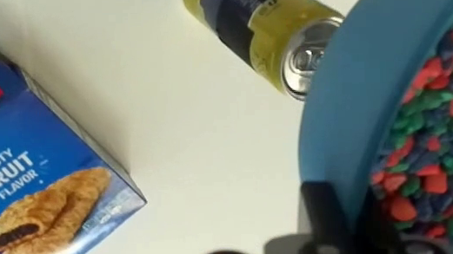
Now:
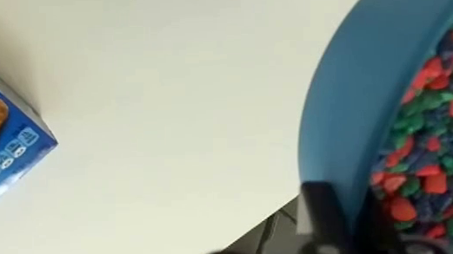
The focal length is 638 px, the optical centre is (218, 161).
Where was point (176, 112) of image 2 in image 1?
[243, 170]
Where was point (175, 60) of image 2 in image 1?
[245, 127]
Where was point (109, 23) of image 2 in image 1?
[193, 99]
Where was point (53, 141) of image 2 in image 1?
[143, 200]
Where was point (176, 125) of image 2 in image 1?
[242, 181]
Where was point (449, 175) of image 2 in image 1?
moved
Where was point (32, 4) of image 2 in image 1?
[132, 85]
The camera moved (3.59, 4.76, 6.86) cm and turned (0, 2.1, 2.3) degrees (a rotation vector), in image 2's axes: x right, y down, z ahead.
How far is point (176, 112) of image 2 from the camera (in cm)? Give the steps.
Match in image 1: (243, 170)
Lens distortion: small
Corrected for the turn = (243, 170) rotated by (0, -2.1, -2.3) degrees = (220, 169)
Parallax in y = 169 − 112 = 57 px
Pixels from centre = 169 − 161 = 8 px
Depth = (focal length × move down − pixels from centre × move ahead) ÷ parallax = (638 × 4.76 − 8 × 6.86) ÷ 57 = (3036.88 − 54.88) ÷ 57 = 2982 ÷ 57 = 52.3 cm
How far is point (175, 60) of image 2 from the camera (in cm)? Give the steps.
Match in image 1: (245, 127)
Lens distortion: small
Corrected for the turn = (245, 127) rotated by (0, -2.1, -2.3) degrees = (220, 126)
Parallax in y = 126 − 60 = 66 px
Pixels from centre = 126 − 161 = -35 px
Depth = (focal length × move down − pixels from centre × move ahead) ÷ parallax = (638 × 4.76 − (-35) × 6.86) ÷ 66 = (3036.88 − (-240.1)) ÷ 66 = 3276.98 ÷ 66 = 49.7 cm
